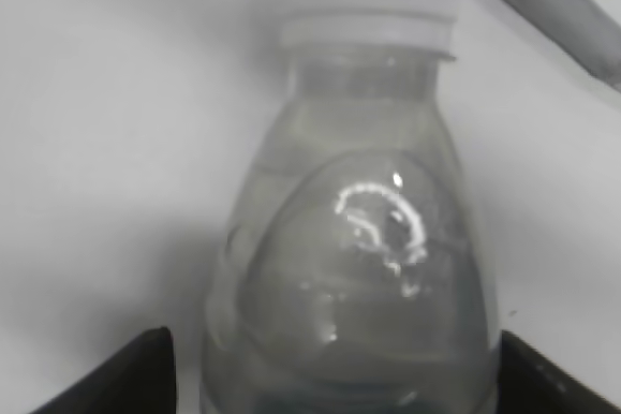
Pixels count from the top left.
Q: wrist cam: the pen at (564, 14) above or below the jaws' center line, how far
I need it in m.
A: 0.076 metres up
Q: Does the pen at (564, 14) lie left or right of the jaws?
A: right
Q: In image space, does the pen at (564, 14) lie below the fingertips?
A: no
